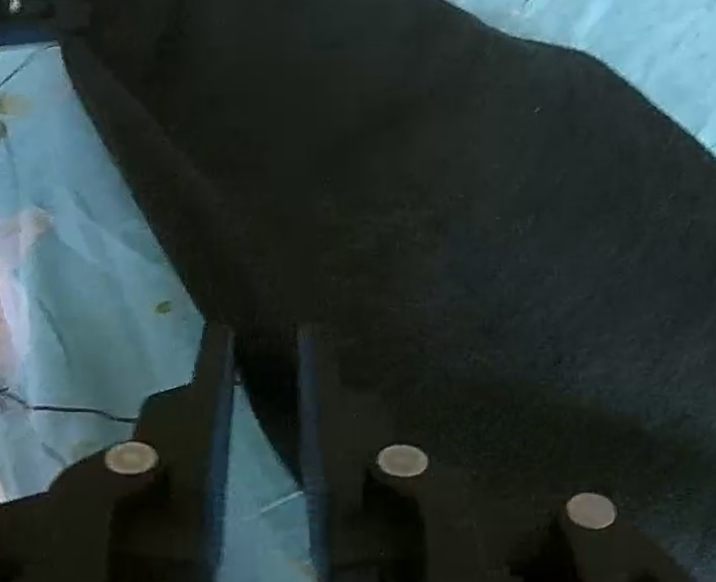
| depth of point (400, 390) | 162 mm. |
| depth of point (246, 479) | 170 mm. |
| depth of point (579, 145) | 186 mm. |
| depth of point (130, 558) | 71 mm. |
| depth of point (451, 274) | 176 mm. |
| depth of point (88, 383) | 194 mm. |
